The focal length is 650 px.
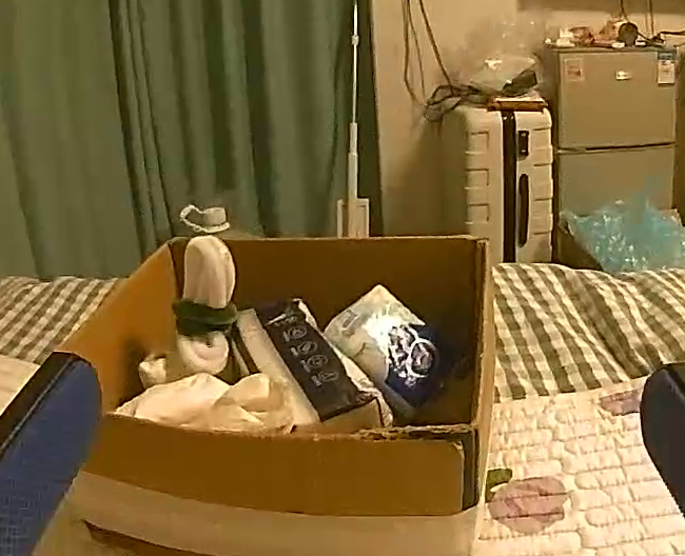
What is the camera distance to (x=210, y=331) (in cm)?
38.3

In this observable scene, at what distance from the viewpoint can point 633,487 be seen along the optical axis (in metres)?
0.348

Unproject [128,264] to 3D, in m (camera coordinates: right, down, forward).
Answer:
(-0.763, -0.031, 2.239)

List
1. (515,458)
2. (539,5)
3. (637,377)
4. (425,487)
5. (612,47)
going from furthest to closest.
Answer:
(539,5)
(612,47)
(637,377)
(515,458)
(425,487)

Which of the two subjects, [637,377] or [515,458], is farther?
[637,377]

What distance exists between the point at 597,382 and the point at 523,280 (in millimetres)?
169

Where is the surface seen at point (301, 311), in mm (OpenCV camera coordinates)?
(-25, 21, 402)

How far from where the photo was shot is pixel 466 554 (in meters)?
0.293

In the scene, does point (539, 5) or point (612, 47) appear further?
point (539, 5)

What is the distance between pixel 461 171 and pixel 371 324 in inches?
62.77

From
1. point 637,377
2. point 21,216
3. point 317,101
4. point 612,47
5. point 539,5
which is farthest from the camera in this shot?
point 317,101

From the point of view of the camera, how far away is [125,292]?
15.46 inches

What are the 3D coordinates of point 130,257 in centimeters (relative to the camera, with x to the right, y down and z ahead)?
(-76.2, -5.8, 225.8)

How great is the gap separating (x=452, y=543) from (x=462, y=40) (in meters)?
2.041

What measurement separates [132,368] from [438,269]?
0.206m

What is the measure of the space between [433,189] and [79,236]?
120.7 centimetres

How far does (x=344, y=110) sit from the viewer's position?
223.4cm

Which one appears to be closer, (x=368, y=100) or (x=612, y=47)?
(x=612, y=47)

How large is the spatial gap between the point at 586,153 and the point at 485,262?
5.260ft

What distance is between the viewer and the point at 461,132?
187.1 centimetres

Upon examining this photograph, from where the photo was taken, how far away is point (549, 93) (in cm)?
180.3

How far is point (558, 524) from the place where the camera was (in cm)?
33.6

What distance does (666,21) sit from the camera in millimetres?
1967
